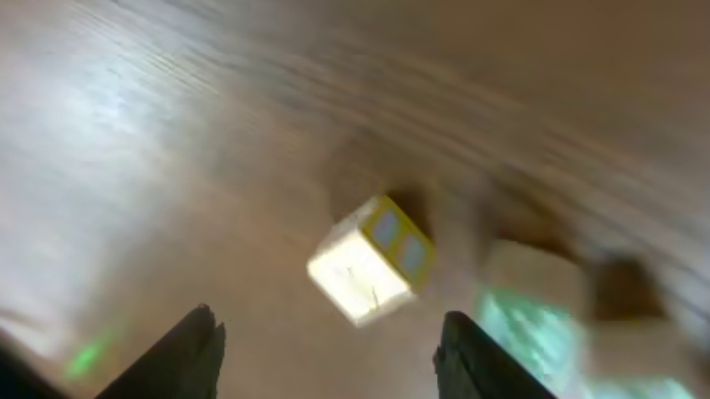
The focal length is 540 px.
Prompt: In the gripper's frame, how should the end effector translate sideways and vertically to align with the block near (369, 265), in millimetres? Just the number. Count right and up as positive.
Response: (15, -47)

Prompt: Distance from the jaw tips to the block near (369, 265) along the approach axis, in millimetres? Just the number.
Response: 82

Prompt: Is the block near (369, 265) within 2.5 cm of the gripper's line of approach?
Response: no

